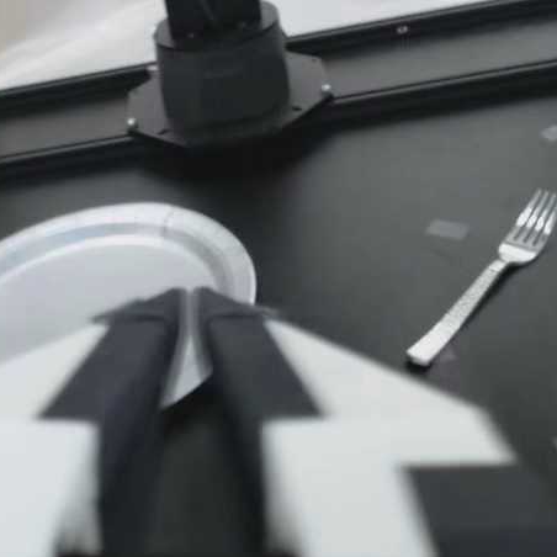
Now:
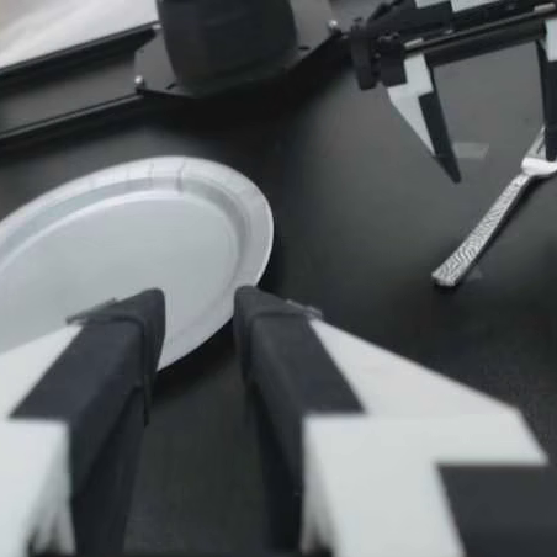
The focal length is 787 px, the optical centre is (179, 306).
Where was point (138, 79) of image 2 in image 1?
[131, 121]
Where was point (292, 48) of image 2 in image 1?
[285, 107]
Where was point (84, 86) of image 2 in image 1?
[75, 120]
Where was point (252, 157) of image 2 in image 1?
[237, 212]
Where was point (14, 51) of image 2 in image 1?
[7, 75]
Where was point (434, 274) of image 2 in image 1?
[408, 351]
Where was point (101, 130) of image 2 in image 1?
[89, 167]
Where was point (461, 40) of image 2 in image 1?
moved
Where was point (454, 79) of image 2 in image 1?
[438, 156]
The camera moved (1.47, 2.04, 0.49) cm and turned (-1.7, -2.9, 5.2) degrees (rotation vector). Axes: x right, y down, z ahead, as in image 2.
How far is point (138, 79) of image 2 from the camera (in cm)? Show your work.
Match in image 1: (131, 121)
Lens distortion: small
Corrected for the turn = (131, 121) rotated by (1.7, 2.9, -5.2) degrees = (153, 100)
Shift in y = 100 − 79 = 21 px
Pixels from centre = 100 − 306 = -206 px
Depth = (focal length × move down − pixels from centre × move ahead) / shift = (787 × 2.04 − (-206) × 0.49) / 21 = (1605.48 − (-100.94)) / 21 = 1706.42 / 21 = 81.3 cm
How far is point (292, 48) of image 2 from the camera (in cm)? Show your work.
Match in image 1: (285, 107)
Lens distortion: small
Corrected for the turn = (285, 107) rotated by (1.7, 2.9, -5.2) degrees = (307, 70)
Shift in y = 70 − 48 = 22 px
Pixels from centre = 70 − 306 = -236 px
Depth = (focal length × move down − pixels from centre × move ahead) / shift = (787 × 2.04 − (-236) × 0.49) / 22 = (1605.48 − (-115.64)) / 22 = 1721.12 / 22 = 78.2 cm
